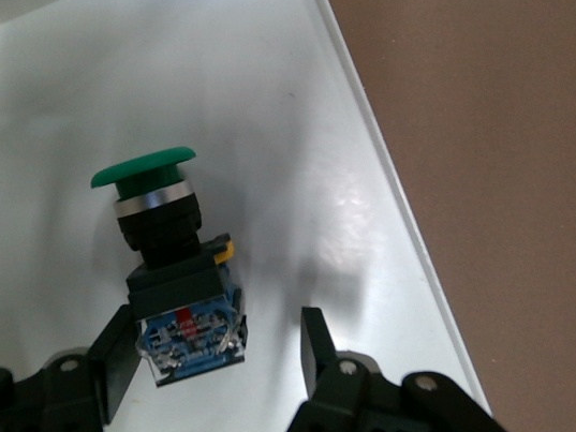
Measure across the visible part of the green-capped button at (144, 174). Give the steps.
Real span ≈ 1.1 cm
Edges: (139, 158), (150, 190)
Span in pixels = √((150 − 139)² + (190 − 158)²) = 34 px
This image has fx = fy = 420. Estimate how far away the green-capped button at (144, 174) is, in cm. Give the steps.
Distance from the camera = focal length × real span / span in pixels = 420 × 1.1 / 34 = 13.6 cm
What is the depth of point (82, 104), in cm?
17.1
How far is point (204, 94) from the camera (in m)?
0.170
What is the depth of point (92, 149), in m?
0.171
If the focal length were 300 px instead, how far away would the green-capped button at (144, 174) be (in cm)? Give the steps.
Distance from the camera = focal length × real span / span in pixels = 300 × 1.1 / 34 = 9.7 cm
